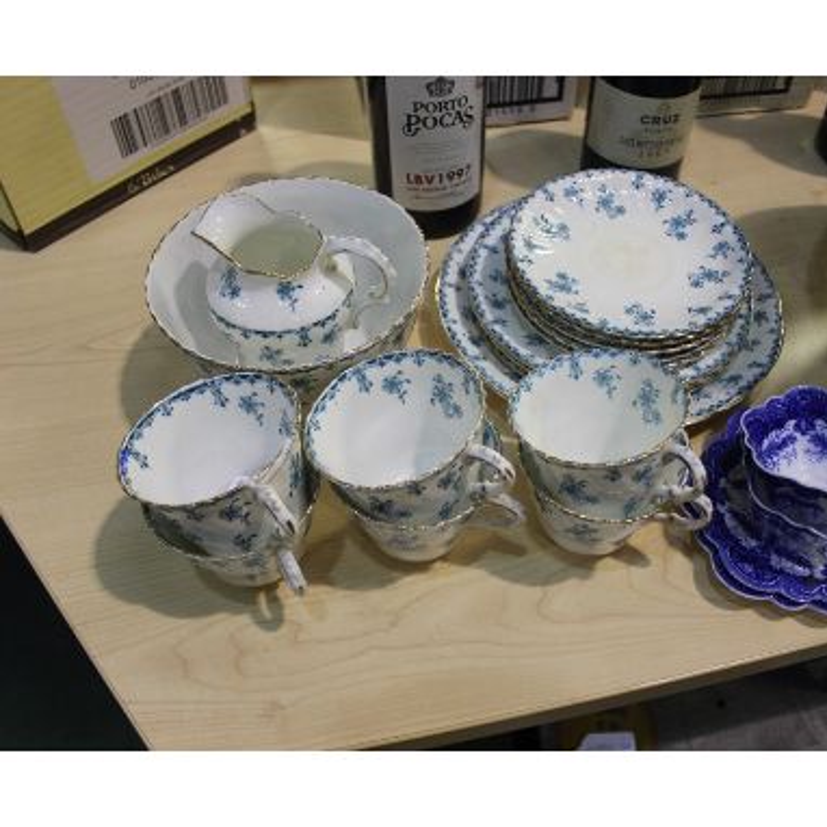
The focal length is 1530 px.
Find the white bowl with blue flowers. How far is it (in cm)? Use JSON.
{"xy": [321, 343], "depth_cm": 87.7}
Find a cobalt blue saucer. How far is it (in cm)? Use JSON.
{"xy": [771, 561], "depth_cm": 85.2}
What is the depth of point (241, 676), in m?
0.82
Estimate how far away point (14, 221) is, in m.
0.98
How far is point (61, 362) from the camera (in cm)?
93.7
